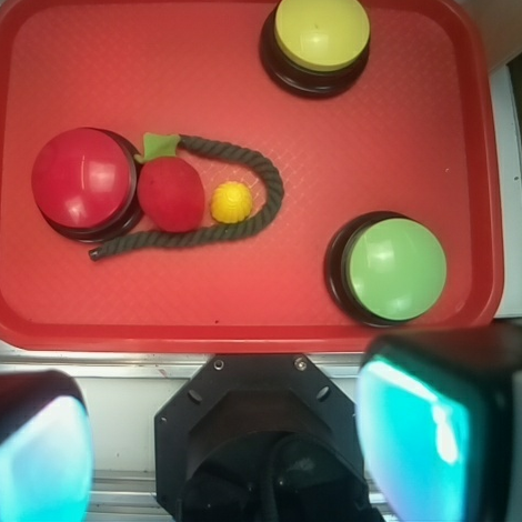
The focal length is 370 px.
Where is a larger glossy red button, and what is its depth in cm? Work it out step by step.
Location: (82, 180)
Opposite edges: (81, 128), (87, 240)
Apparent size = √((87 - 81)² + (240 - 128)²) = 112 px
Real size ≈ 7.9 cm
Depth = focal length · real size / apparent size = 370 · 7.9 / 112 = 26.1 cm
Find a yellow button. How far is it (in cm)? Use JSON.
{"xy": [321, 28], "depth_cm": 25.6}
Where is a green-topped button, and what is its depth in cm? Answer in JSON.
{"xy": [397, 269], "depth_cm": 24.8}
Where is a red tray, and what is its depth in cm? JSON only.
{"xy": [224, 305], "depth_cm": 28.1}
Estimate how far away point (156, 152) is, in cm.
26.0
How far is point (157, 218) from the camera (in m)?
0.254
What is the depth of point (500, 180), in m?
0.297
